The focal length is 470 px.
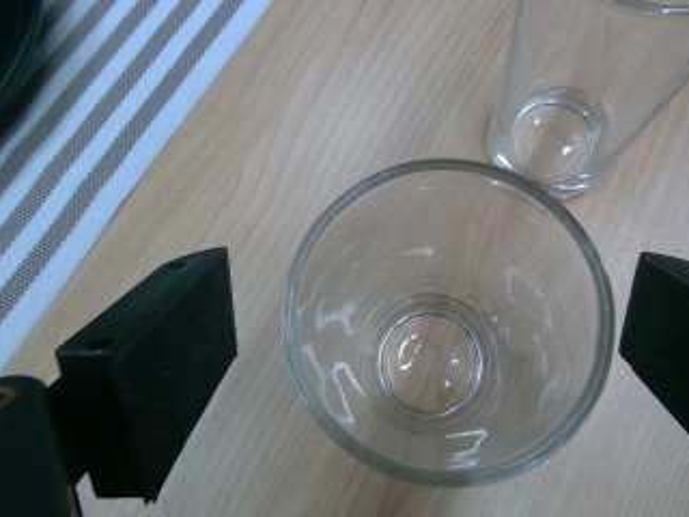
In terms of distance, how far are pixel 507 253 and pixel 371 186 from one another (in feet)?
0.151

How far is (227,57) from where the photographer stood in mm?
251

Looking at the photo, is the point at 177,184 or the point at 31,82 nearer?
the point at 177,184

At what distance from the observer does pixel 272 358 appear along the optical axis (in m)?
0.201

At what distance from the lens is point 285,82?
242mm

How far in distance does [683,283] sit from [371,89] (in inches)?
7.32

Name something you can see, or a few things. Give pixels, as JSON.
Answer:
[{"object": "upright empty glass", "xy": [448, 322]}]

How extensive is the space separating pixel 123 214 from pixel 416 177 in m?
0.179

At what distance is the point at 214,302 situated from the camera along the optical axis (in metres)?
0.092

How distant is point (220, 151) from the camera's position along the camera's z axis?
23.5cm

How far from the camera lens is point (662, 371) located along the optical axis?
0.085 m

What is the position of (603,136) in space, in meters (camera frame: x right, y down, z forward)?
(0.093, -0.044, 0.159)

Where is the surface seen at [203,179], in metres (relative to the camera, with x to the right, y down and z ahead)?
(-0.068, -0.038, 0.231)

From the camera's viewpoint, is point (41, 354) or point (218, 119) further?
point (218, 119)

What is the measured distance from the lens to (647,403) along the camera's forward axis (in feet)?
0.569

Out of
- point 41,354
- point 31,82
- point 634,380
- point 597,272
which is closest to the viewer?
point 597,272

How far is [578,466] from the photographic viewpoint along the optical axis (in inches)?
6.73

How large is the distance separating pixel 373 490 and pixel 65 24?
29.1cm
